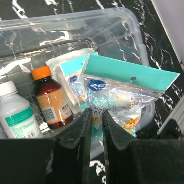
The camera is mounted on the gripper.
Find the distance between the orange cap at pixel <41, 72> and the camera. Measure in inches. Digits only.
9.1
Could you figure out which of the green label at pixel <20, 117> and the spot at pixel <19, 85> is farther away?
spot at pixel <19, 85>
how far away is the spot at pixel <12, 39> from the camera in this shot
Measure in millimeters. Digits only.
240
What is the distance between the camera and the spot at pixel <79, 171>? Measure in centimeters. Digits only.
6.3
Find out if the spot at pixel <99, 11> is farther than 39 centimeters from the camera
No
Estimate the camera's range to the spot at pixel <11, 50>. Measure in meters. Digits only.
0.243
